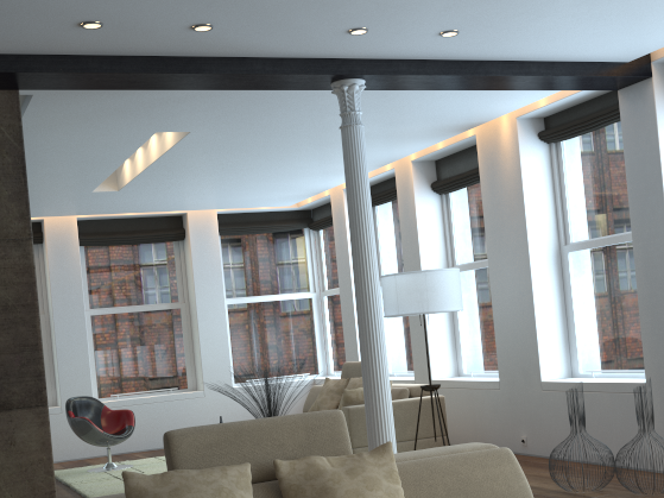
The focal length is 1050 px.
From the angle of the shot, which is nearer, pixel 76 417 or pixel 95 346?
pixel 76 417

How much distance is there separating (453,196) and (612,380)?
335 cm

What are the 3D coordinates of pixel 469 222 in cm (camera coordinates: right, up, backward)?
(142, 26, -1091)

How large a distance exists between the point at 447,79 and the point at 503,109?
189 centimetres

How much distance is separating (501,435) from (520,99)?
321cm

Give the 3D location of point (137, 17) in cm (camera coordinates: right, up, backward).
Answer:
(-101, 120, -556)

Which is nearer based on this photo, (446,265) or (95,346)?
(446,265)

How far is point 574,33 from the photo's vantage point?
6.73 metres

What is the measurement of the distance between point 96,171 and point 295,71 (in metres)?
3.95

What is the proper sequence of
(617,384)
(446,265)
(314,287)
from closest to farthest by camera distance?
1. (617,384)
2. (446,265)
3. (314,287)

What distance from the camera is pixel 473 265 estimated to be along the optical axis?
10800mm

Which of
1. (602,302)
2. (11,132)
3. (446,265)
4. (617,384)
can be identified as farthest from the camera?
(446,265)

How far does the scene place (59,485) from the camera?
10436 mm

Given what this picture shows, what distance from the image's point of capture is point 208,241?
45.3 ft

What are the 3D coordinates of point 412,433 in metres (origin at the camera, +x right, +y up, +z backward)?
(0.75, -1.70, -9.66)

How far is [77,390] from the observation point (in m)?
12.9

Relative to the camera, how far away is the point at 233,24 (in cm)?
584

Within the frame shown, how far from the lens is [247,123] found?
847cm

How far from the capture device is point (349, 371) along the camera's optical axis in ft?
36.6

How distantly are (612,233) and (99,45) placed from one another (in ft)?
15.4

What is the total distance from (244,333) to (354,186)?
24.9 feet

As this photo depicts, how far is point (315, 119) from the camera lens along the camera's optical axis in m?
8.58

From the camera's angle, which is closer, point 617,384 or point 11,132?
point 11,132
